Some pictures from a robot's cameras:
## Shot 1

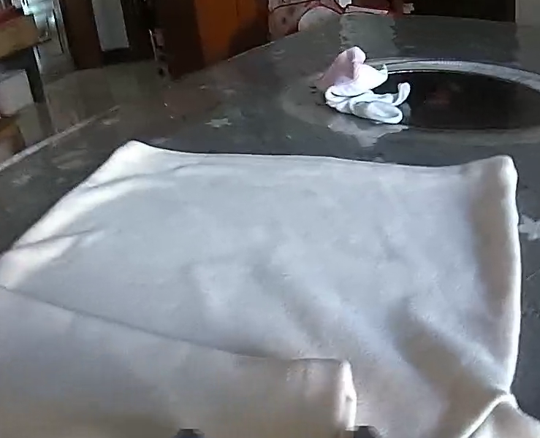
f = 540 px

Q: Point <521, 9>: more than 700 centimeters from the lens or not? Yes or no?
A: no
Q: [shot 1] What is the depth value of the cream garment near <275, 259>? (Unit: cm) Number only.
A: 26.4
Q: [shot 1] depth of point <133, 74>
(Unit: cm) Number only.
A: 419.1
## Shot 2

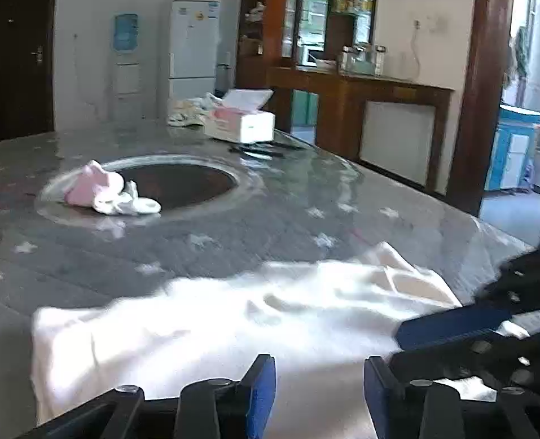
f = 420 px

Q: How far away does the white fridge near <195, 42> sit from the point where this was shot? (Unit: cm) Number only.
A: 385.2
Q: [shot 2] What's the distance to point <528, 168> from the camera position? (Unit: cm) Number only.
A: 293.6
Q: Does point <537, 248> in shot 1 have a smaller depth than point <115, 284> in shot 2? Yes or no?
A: yes
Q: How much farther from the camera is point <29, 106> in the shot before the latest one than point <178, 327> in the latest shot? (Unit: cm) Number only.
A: 360.6
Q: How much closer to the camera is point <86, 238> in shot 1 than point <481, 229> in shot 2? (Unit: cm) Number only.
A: 14.8
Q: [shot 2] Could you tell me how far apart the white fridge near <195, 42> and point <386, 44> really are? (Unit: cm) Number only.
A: 209.5
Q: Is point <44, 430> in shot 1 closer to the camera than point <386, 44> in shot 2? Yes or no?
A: yes
